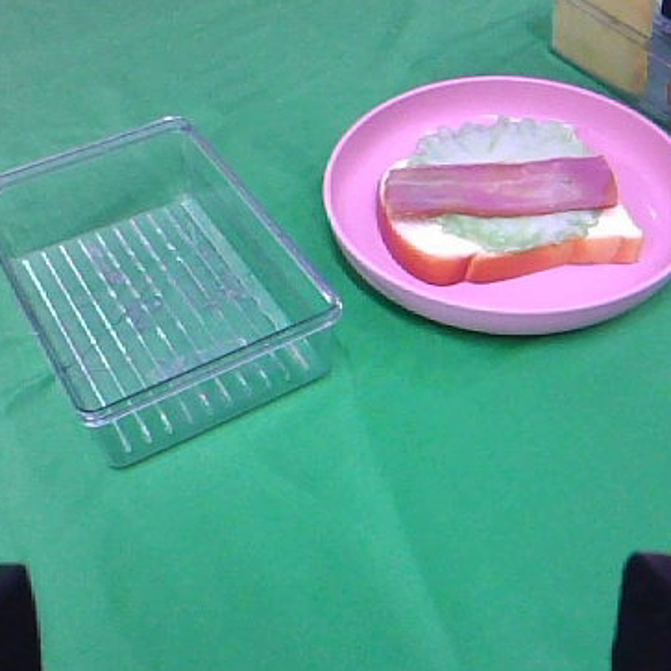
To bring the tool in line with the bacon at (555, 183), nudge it right.
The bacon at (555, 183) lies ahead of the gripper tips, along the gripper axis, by 0.415 m.
